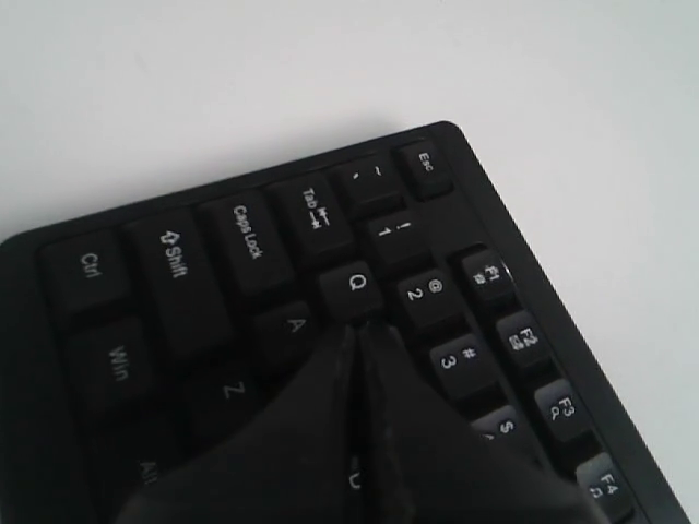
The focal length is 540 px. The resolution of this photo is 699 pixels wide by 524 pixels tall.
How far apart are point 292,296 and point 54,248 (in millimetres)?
58

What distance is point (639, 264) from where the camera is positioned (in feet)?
0.628

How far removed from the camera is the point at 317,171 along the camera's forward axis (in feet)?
0.496

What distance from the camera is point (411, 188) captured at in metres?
0.157

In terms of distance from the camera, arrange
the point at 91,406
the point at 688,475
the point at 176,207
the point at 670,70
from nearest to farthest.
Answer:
the point at 91,406, the point at 176,207, the point at 688,475, the point at 670,70

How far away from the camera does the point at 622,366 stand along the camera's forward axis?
6.83 inches

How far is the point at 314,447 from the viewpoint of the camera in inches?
2.64

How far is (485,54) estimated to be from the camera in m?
0.215

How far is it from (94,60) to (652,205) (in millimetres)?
202

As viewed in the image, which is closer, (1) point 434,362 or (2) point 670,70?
(1) point 434,362

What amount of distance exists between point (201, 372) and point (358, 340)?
0.135 ft

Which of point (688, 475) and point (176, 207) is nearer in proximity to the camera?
point (176, 207)

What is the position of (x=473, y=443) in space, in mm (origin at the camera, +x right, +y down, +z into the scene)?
(16, 26, 70)

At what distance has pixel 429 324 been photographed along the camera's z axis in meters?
0.138

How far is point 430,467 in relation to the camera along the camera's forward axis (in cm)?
6.2

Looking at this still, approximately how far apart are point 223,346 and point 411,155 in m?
0.077

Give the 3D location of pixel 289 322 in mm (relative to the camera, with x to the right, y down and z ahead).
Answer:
(-14, 20, 131)

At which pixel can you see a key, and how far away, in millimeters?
(296, 323), 132 millimeters
